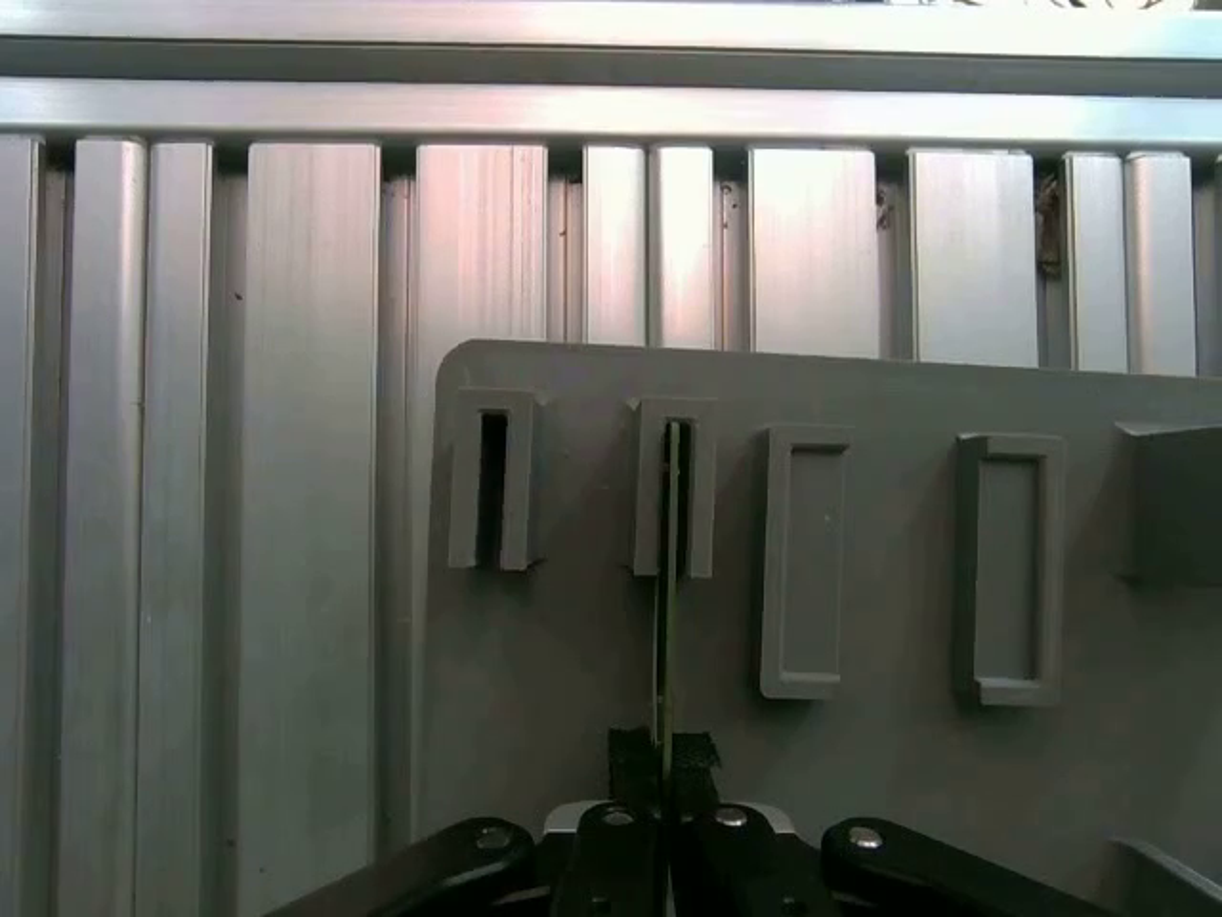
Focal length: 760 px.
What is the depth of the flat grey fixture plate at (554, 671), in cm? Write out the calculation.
Real size ≈ 10.8 cm
Edges: (818, 836), (844, 359)
Apparent size = √((844 − 818)² + (836 − 359)²) = 478 px
Depth = focal length × real size / apparent size = 760 × 10.8 / 478 = 17.2 cm
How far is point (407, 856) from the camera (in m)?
0.099
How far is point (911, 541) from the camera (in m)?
0.170
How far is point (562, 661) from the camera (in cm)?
16.8
